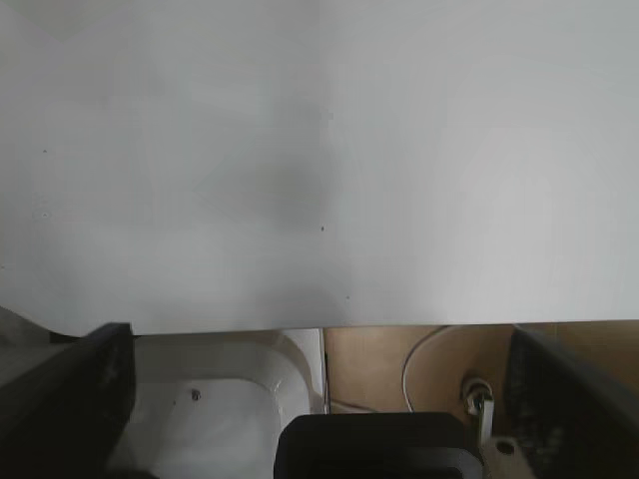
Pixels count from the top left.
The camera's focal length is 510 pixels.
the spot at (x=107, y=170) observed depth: 261mm
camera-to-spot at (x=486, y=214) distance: 260mm
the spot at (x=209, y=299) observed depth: 274mm
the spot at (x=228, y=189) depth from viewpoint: 261mm
